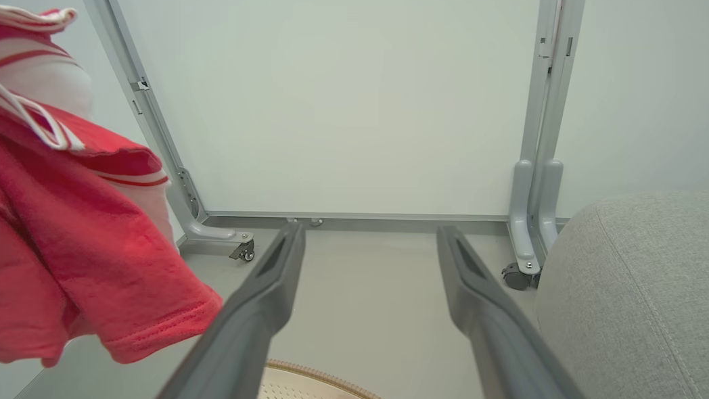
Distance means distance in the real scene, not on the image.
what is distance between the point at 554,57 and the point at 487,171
281 millimetres
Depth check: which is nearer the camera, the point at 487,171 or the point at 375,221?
the point at 487,171
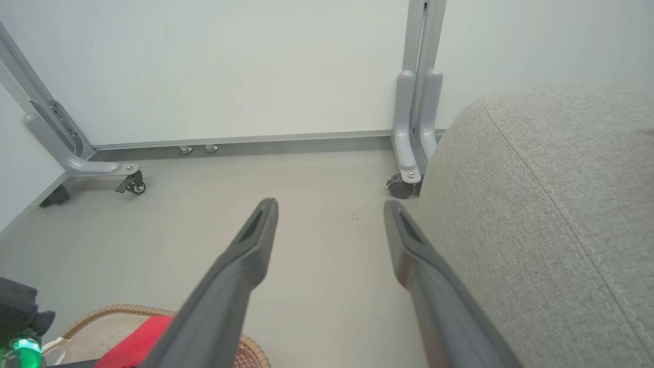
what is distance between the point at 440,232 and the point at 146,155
944 millimetres
